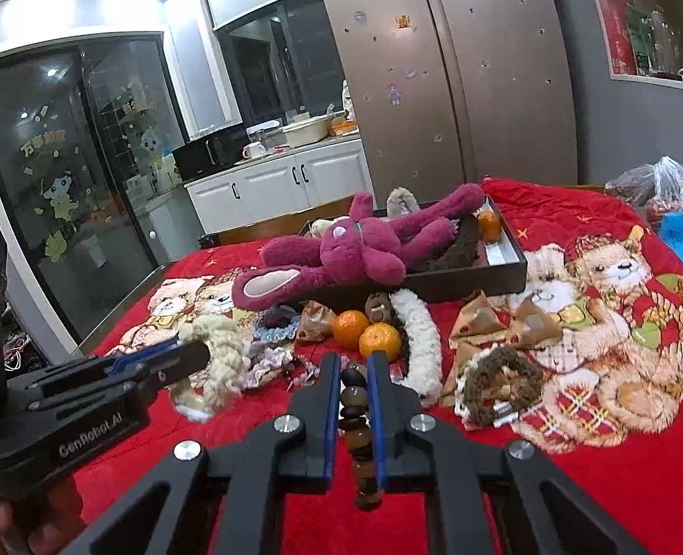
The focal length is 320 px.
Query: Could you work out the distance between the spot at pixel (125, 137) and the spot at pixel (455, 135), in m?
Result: 1.952 m
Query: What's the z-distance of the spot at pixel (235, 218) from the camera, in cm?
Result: 209.4 cm
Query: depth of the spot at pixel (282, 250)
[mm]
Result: 381 mm
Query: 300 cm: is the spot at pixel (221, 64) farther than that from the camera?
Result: No
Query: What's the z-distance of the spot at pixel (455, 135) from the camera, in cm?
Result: 111.7 cm
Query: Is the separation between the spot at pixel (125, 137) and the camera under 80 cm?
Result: No
